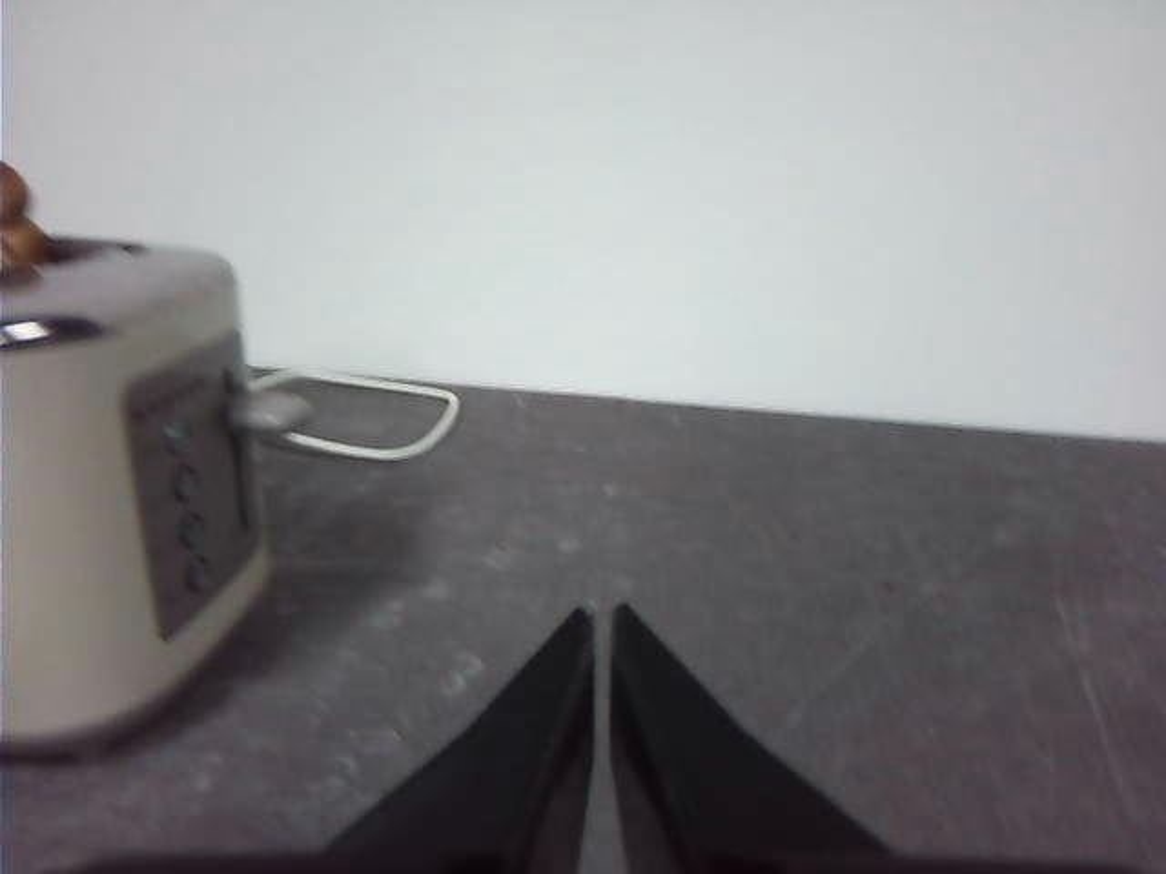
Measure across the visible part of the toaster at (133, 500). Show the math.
True span ≈ 19.2 cm
Endpoints: (133, 246), (133, 720)
Span in the image = 720 − 246 = 474 px
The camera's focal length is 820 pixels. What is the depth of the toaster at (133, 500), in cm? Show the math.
Distance from the camera = focal length × true span ÷ span in the image = 820 × 19.2 ÷ 474 = 33.2 cm
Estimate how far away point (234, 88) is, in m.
0.670
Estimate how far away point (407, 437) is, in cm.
64.8
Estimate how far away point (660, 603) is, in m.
0.454
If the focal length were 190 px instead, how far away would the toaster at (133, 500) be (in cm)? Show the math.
Distance from the camera = focal length × true span ÷ span in the image = 190 × 19.2 ÷ 474 = 7.7 cm
